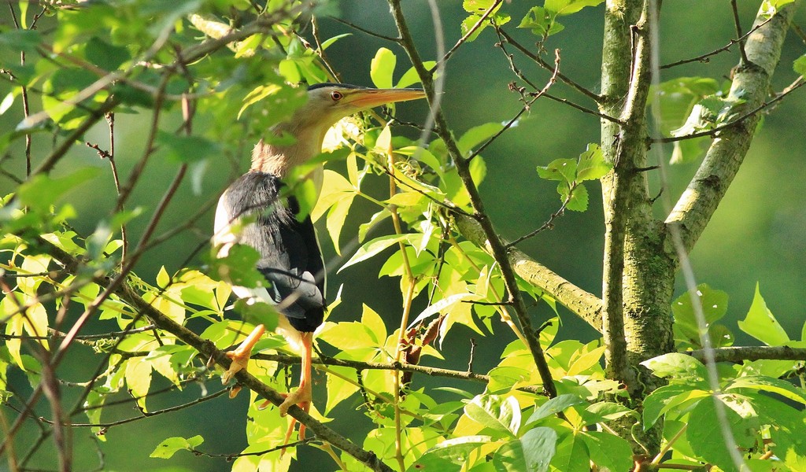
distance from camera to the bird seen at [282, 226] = 802 millimeters.
